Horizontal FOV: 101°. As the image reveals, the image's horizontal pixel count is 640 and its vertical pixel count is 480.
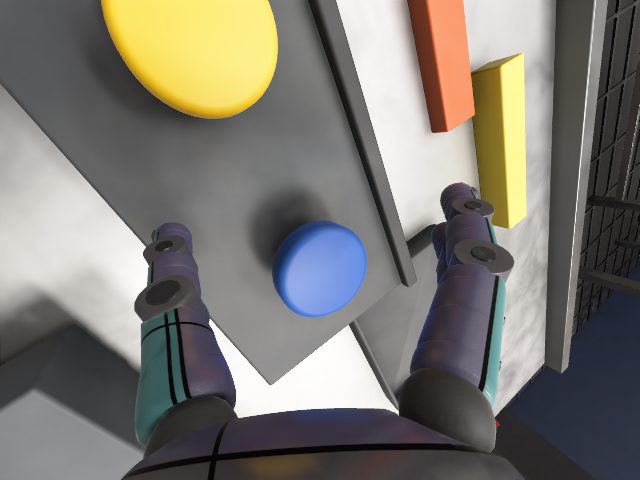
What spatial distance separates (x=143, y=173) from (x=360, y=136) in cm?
10.2

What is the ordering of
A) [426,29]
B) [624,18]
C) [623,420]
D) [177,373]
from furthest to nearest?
[623,420] → [624,18] → [426,29] → [177,373]

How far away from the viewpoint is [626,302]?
10.121 feet

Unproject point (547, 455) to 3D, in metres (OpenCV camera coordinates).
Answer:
(1.264, 1.197, 1.458)

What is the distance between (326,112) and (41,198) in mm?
150

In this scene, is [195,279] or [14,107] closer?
[195,279]

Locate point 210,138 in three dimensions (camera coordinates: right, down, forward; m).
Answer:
(-0.047, -0.044, 0.114)

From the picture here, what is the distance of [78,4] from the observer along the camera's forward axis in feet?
0.28

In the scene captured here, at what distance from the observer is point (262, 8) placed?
82 millimetres

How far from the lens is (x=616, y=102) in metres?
1.90

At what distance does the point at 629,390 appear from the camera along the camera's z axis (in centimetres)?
248.0

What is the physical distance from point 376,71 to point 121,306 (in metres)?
0.23

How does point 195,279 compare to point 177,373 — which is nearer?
point 177,373

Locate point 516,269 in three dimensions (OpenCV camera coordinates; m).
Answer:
(0.282, 0.042, 0.376)

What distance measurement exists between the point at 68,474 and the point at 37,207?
12.8cm

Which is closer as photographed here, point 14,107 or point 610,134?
point 14,107

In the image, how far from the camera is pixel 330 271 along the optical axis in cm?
12.3

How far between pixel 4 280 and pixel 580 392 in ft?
13.07

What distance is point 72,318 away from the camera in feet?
0.50

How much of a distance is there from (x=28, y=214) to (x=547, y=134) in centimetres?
47.0

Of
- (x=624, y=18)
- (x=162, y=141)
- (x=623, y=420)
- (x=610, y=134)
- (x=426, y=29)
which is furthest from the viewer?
(x=623, y=420)

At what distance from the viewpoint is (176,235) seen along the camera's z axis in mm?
85

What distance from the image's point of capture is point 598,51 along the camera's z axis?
260mm
